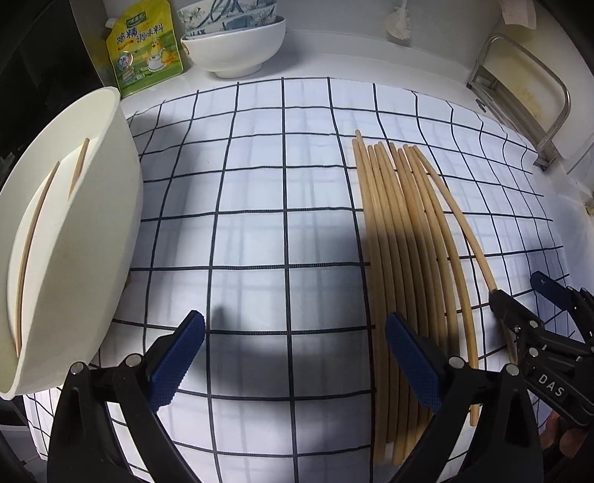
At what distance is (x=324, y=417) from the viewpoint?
10.0 centimetres

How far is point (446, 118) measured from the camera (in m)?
0.191

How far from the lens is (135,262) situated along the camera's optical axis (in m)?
0.136

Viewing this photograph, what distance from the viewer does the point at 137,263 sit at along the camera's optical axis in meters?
0.136

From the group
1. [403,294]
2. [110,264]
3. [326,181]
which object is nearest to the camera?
[110,264]

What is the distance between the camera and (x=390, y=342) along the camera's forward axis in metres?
0.101

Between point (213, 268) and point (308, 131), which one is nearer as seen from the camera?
point (213, 268)

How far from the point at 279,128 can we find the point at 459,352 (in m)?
0.225

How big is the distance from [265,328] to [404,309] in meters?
0.083

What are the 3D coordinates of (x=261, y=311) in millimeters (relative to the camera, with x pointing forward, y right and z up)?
(126, -20, -40)

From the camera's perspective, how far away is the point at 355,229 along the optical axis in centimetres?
14.8

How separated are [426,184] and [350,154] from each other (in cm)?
6.8

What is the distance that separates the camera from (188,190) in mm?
160

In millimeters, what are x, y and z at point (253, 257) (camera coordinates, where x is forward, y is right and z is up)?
(139, -27, -10)

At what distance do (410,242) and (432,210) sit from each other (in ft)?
0.123

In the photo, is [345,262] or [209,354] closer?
[209,354]

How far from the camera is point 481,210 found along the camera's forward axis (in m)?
0.160

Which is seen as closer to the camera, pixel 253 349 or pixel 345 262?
pixel 253 349

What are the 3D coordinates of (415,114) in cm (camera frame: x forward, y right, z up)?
(19.5, 12.6, 13.7)

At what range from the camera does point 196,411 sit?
9.8 centimetres

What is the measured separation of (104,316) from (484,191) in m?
0.329

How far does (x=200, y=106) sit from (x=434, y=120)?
0.830ft

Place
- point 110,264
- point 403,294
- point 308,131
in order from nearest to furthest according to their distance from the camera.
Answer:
point 110,264 < point 403,294 < point 308,131
